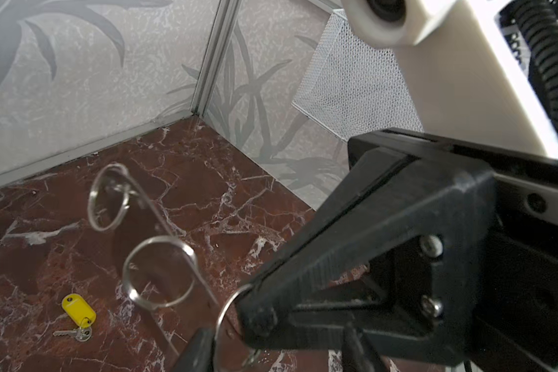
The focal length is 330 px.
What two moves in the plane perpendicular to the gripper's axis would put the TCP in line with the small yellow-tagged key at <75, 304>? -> The in-plane displacement from the gripper axis to the small yellow-tagged key at <75, 304> amounts to 0.252 meters to the left and 0.254 meters down.
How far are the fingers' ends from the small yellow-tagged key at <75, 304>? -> The small yellow-tagged key at <75, 304> lies roughly 0.428 meters from the fingertips.
